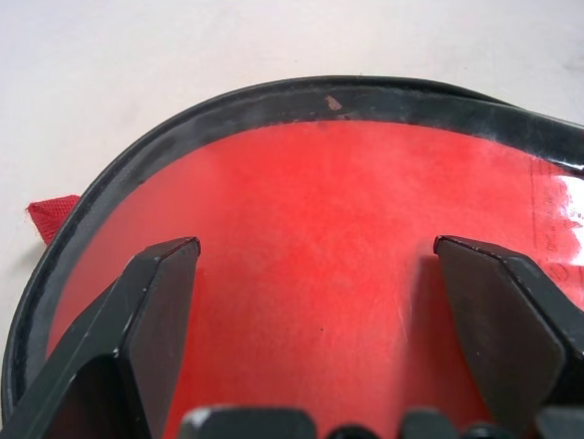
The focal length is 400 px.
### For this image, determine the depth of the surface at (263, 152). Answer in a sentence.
That's 13.9 cm.

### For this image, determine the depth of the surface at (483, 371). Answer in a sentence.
That's 7.9 cm.

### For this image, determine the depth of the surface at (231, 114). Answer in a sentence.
That's 15.0 cm.

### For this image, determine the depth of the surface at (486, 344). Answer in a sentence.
That's 7.8 cm.

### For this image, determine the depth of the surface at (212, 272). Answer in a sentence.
That's 11.3 cm.

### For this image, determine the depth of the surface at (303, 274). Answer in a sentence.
That's 11.0 cm.

